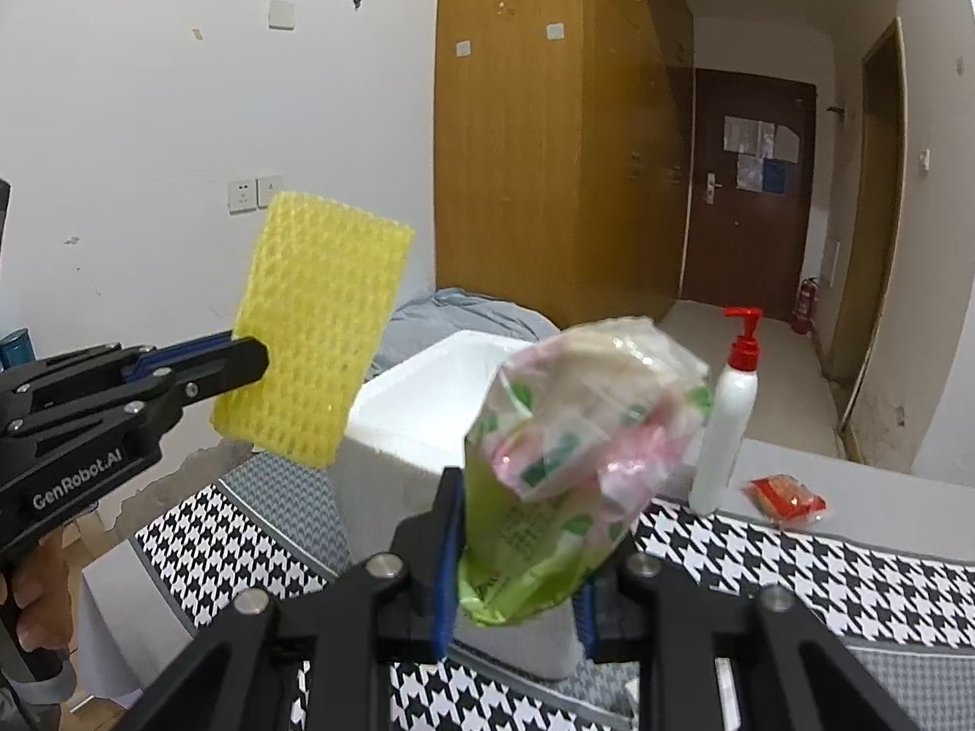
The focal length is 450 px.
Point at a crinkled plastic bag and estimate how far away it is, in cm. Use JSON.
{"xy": [577, 453], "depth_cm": 6.8}
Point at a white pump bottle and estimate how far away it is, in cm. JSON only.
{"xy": [727, 423], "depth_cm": 34.9}
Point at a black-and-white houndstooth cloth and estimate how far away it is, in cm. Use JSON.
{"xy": [804, 570], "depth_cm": 30.9}
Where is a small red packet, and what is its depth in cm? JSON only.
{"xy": [782, 500], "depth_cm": 36.9}
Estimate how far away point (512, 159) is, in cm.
140.8
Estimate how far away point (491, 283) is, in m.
1.635
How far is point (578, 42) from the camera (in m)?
1.139
